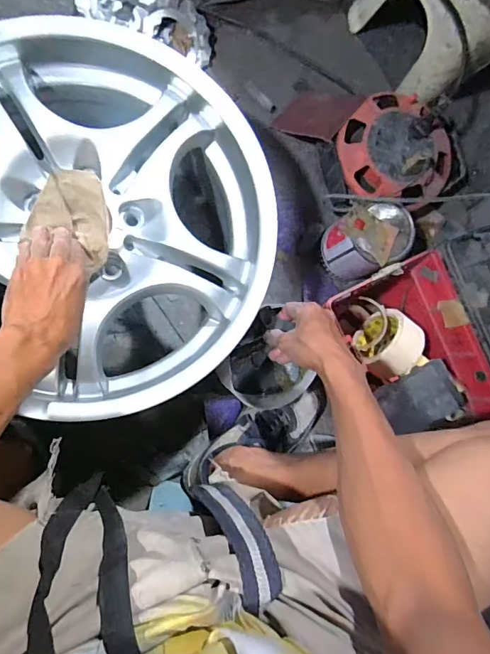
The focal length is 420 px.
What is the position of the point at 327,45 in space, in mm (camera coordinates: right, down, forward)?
(140, -486, 777)

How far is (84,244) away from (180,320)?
0.779 ft

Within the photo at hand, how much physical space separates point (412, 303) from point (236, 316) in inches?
13.36

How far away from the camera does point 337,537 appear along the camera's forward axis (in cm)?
41.7

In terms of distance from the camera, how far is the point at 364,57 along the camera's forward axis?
805mm

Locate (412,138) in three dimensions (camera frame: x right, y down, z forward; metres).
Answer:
(0.265, -0.298, 0.718)

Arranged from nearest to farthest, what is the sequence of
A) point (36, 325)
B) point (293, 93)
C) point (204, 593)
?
1. point (204, 593)
2. point (36, 325)
3. point (293, 93)

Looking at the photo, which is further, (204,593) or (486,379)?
(486,379)

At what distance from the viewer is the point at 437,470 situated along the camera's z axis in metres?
0.435

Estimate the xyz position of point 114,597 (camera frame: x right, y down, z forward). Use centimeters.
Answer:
(-10.0, 20.7, 30.8)

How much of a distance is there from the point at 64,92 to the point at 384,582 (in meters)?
0.651

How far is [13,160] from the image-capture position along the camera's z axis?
473 mm

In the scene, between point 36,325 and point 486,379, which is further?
point 486,379

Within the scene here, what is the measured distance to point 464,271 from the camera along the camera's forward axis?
636 millimetres

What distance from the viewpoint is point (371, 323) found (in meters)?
0.702

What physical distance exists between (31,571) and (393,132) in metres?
0.749

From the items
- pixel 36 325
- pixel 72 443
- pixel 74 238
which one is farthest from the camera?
pixel 72 443

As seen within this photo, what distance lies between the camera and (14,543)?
334 millimetres

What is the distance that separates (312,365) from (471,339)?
1.002 ft

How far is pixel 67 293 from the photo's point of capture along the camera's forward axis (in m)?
0.402

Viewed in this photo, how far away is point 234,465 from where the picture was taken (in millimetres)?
604

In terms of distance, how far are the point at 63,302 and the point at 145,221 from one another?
180 mm
